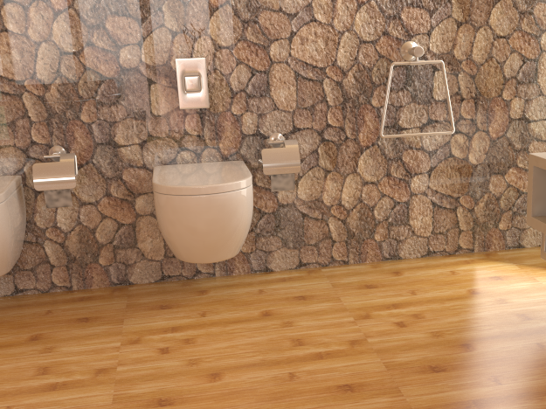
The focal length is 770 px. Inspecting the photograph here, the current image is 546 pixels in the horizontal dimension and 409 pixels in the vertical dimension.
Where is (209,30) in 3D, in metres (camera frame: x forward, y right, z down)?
(3.16, -0.25, -0.69)

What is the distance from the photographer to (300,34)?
3.21 meters

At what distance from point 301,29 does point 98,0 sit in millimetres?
796

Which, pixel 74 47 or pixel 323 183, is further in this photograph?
pixel 323 183

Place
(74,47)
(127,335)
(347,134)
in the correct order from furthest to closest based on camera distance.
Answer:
(347,134) > (74,47) > (127,335)

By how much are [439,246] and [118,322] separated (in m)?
1.47

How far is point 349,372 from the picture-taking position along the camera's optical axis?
7.78ft

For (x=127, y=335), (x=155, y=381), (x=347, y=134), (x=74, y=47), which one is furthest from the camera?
(x=347, y=134)

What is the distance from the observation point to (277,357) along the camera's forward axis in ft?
8.27

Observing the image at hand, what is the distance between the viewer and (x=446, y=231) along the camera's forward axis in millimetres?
3475

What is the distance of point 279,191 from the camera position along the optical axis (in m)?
3.34

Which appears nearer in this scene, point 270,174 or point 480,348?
point 480,348

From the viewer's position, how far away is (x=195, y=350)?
8.63ft

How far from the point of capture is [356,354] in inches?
98.6

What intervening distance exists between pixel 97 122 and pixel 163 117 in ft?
0.85

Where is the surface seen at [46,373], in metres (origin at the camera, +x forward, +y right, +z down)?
(2.52, -0.72, 0.54)

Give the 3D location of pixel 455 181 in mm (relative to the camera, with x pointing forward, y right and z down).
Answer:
(3431, 817, -105)

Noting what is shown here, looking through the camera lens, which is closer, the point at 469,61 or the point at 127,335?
the point at 127,335

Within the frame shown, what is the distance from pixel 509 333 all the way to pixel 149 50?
5.77ft

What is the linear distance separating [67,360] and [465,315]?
55.1 inches

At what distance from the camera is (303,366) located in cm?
244

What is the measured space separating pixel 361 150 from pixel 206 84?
2.33ft

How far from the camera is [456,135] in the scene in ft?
11.1
